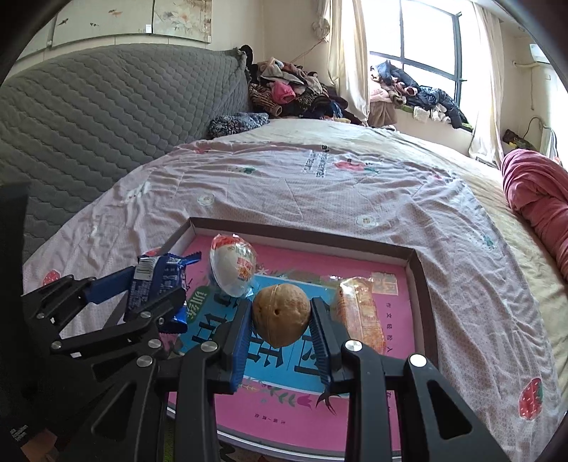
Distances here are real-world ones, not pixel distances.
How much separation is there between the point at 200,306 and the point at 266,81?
176.5cm

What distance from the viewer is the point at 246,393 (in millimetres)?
150

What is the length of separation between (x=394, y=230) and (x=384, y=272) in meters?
0.086

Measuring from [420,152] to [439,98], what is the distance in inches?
76.42

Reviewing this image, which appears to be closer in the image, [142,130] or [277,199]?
[277,199]

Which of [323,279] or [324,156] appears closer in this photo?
[323,279]

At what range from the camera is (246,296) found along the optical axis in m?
0.220

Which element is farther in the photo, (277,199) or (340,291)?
(277,199)

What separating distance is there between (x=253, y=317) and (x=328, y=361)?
0.180 feet

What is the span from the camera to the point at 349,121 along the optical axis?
4.858 feet

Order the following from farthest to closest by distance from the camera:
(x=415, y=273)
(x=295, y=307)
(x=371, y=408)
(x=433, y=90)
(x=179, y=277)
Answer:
1. (x=433, y=90)
2. (x=415, y=273)
3. (x=179, y=277)
4. (x=295, y=307)
5. (x=371, y=408)

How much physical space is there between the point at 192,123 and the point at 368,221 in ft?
3.084

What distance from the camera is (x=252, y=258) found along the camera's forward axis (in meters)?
0.219

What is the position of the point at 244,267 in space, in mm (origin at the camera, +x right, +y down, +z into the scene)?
(-36, 18, 208)

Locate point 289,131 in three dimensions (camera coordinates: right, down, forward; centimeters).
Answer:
(3.3, -55.9, 93.5)

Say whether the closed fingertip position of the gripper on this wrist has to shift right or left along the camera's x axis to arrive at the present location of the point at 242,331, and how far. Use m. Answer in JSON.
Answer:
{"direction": "left", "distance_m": 0.018}

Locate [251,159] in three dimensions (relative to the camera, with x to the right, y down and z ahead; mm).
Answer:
(-77, -226, 520)

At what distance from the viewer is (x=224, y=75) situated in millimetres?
977

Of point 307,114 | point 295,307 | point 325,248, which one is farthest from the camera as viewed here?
point 307,114

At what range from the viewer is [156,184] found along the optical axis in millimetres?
456

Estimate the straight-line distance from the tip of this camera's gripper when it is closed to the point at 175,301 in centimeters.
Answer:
8.3

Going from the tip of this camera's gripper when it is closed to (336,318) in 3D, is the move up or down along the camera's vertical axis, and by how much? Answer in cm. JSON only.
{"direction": "down", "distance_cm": 2.6}

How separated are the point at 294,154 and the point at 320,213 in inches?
12.03

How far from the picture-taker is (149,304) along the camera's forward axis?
0.400 feet

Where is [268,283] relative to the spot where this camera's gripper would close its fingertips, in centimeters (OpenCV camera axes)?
(-1.6, 0.2, 11.0)

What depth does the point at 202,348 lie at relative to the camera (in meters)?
0.071

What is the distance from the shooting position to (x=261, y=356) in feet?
0.580
